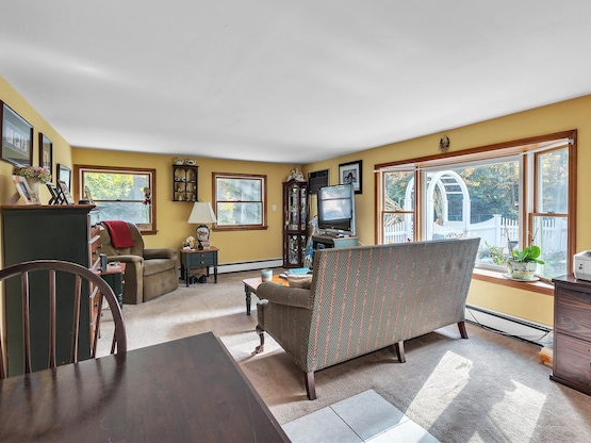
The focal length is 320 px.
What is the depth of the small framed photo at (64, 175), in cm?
394.2
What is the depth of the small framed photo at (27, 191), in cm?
233.1
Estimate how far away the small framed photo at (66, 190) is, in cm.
289.3
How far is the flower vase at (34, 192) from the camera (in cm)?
243.0
